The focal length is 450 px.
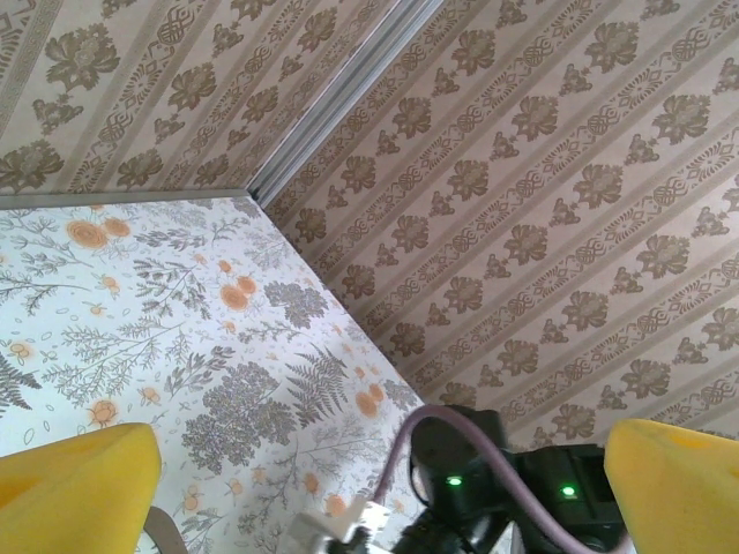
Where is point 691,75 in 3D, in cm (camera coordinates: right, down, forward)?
(43.5, -27.7, 60.9)

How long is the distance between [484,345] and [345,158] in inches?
16.20

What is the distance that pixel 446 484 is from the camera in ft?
0.99

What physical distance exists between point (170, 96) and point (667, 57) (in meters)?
0.66

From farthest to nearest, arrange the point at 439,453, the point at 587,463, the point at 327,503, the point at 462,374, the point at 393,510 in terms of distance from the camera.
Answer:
the point at 462,374
the point at 393,510
the point at 327,503
the point at 587,463
the point at 439,453

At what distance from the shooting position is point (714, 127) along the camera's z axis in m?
0.61

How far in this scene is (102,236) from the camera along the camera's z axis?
50.0 centimetres

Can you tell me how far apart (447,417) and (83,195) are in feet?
1.58

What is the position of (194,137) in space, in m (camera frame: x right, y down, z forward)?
(-0.247, -0.193, 0.618)

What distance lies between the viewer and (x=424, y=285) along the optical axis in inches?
31.52

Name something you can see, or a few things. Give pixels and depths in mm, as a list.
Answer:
- patterned wall [554, 173]: 692 mm

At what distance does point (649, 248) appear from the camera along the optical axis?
2.189 feet

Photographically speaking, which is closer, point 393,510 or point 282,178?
point 393,510

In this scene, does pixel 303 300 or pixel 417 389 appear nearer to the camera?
pixel 303 300

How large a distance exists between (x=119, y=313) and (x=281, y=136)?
451 millimetres

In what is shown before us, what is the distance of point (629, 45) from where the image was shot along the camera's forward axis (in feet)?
2.05

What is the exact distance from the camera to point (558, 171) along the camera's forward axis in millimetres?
690

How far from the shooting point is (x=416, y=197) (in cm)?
77.5
